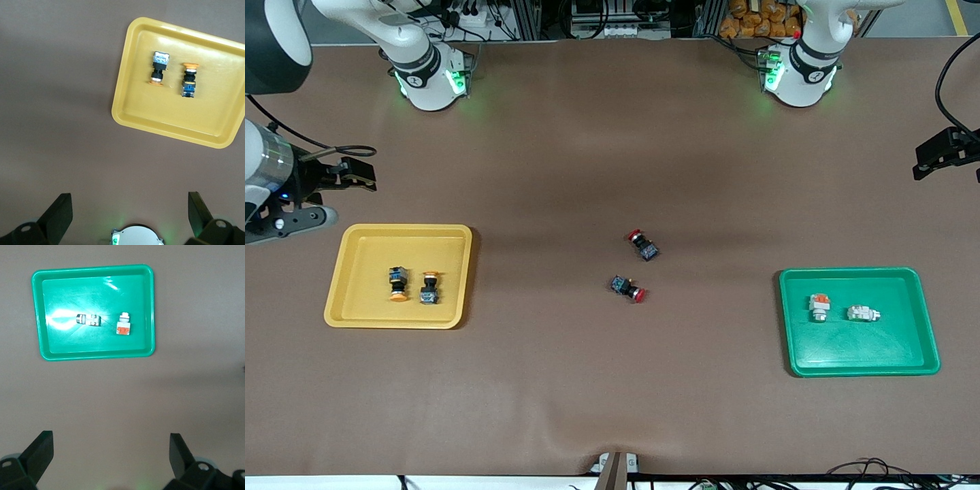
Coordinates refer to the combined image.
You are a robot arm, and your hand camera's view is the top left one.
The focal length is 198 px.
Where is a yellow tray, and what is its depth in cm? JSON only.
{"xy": [131, 109], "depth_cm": 53.7}
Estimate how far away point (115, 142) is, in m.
0.574
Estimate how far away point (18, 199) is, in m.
0.673
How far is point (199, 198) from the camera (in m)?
0.134
